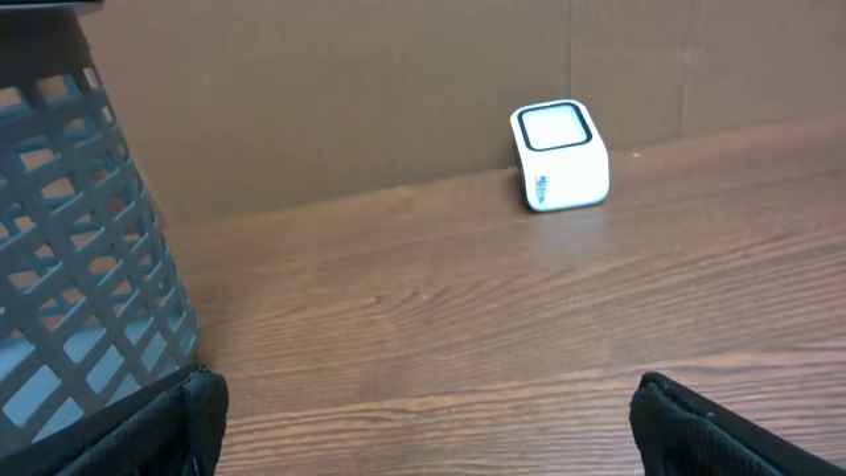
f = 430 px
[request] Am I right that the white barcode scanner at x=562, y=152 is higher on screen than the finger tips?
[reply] Yes.
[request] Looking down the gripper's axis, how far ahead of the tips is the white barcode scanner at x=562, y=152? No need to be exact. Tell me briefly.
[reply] 383 mm along the approach axis.
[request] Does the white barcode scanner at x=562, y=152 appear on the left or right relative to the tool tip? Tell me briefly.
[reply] Pretty sure it's right.
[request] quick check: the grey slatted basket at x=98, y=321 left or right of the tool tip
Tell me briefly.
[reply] Hmm, left.
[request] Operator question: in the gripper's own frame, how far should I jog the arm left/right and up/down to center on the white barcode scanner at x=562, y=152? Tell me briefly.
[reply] Move the gripper 147 mm right and 46 mm down.
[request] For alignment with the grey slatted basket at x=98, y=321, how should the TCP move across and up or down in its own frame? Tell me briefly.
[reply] You'd move 184 mm left and 76 mm down.
